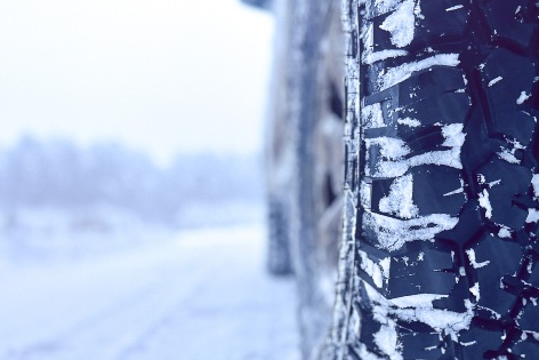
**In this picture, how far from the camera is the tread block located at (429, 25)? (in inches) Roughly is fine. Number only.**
15

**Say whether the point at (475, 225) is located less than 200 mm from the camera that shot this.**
No

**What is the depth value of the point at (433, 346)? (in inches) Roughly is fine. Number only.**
16

